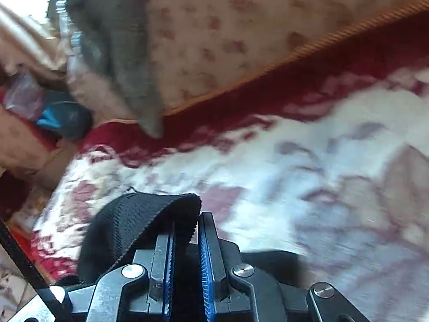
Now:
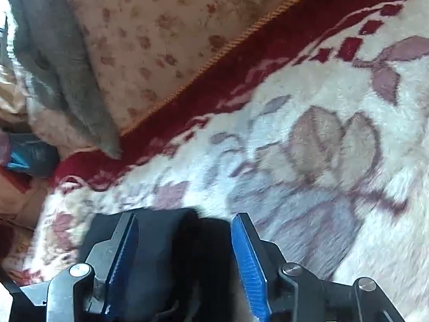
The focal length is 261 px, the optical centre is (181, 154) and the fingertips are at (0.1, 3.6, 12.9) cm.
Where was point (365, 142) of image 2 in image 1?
out of view
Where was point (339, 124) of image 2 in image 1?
out of view
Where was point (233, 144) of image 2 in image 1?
[306, 161]
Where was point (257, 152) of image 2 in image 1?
[339, 181]
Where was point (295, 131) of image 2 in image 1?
[389, 170]
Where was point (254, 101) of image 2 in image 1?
[336, 117]
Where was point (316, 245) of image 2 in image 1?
[392, 307]
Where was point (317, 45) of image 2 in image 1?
[412, 75]
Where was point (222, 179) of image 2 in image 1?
[289, 199]
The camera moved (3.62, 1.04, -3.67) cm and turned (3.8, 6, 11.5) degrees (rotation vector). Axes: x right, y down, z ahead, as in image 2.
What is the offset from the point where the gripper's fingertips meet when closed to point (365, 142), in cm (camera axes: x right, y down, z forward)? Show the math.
Match in image 1: out of view, so can't triangulate
Depth by eye ≈ 12.9 cm
Right of the camera ≈ 11.2 cm
Down from the camera ≈ -0.8 cm
From the fingertips = (right, down, depth) − fingertips = (11.2, -0.8, 12.9) − (0.1, 3.6, 12.9) = (11.1, -4.4, 0.0) cm
Between the fingers? no
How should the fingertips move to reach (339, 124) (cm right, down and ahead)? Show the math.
Match in image 1: out of view, so can't triangulate
Depth by eye ≈ 15.3 cm
Right of the camera ≈ 10.8 cm
Down from the camera ≈ -2.0 cm
From the fingertips = (right, down, depth) − fingertips = (10.8, -2.0, 15.3) − (0.1, 3.6, 12.9) = (10.7, -5.6, 2.4) cm
Between the fingers? no
